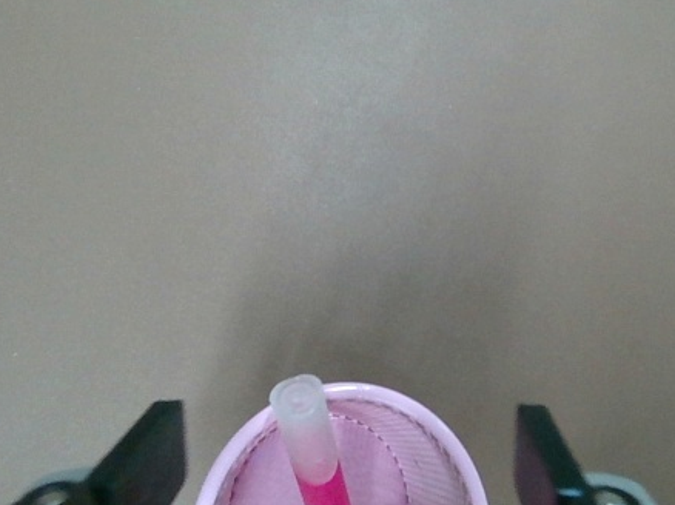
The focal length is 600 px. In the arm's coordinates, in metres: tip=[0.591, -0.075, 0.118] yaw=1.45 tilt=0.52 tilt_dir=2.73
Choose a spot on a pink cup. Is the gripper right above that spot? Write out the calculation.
Pink cup: at (412, 479)
Where the gripper would land: (346, 447)
Error right in the picture ≈ 0.034 m
Error up in the picture ≈ -0.010 m
Picture right, in the arm's axes = (cos(yaw), sin(yaw)) = (cos(1.45), sin(1.45)) = (0.121, 0.993)
Picture up, in the arm's axes = (-sin(yaw), cos(yaw)) = (-0.993, 0.121)
Move = error right × picture right + error up × picture up = 0.034 × (0.121, 0.993) + (-0.010) × (-0.993, 0.121) = (0.014, 0.033) m
New position = tip + move = (0.591, -0.075) + (0.014, 0.033) = (0.605, -0.042) m
Distance to move = √(0.014² + 0.033²) = 0.036 m
Lined up (within 0.02 m)? 0.036 ≥ 0.02, so no
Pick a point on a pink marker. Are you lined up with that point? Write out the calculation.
Pink marker: at (299, 404)
Where the gripper would land: (346, 447)
Error right in the picture ≈ -0.014 m
Error up in the picture ≈ 0.011 m
Picture right, in the arm's axes = (cos(yaw), sin(yaw)) = (cos(1.45), sin(1.45)) = (0.121, 0.993)
Picture up, in the arm's axes = (-sin(yaw), cos(yaw)) = (-0.993, 0.121)
Move = error right × picture right + error up × picture up = -0.014 × (0.121, 0.993) + 0.011 × (-0.993, 0.121) = (-0.013, -0.013) m
New position = tip + move = (0.591, -0.075) + (-0.013, -0.013) = (0.578, -0.088) m
Distance to move = √((-0.013)² + (-0.013)²) = 0.018 m
Lined up (within 0.02 m)? 0.018 < 0.02, so yes
